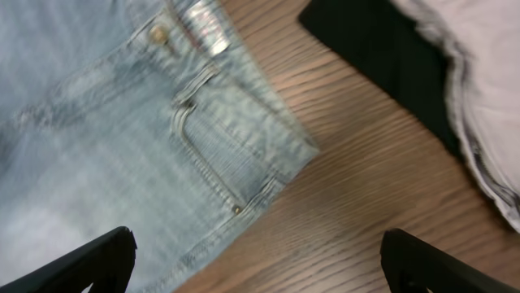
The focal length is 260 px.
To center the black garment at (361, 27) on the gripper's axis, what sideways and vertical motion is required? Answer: right 9.0 centimetres, then up 7.0 centimetres
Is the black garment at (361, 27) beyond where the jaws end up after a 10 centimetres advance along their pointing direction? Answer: yes
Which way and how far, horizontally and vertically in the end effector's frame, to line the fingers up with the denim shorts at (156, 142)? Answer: left 10.6 centimetres, then down 3.9 centimetres
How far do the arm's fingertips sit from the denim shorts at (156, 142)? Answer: 20.9 centimetres
